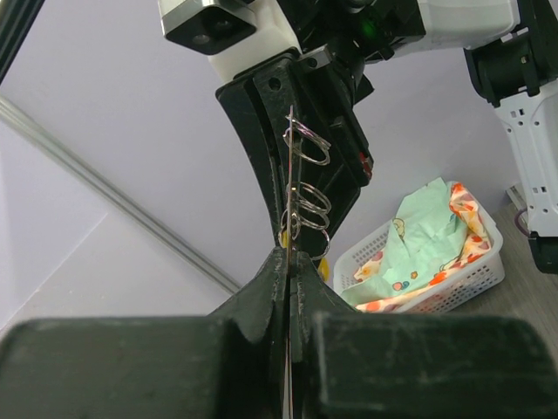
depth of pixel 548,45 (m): 0.414
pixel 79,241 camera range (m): 0.852
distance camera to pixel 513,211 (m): 0.764
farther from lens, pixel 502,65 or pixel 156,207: pixel 156,207
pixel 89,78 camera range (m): 0.823
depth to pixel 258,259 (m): 1.038
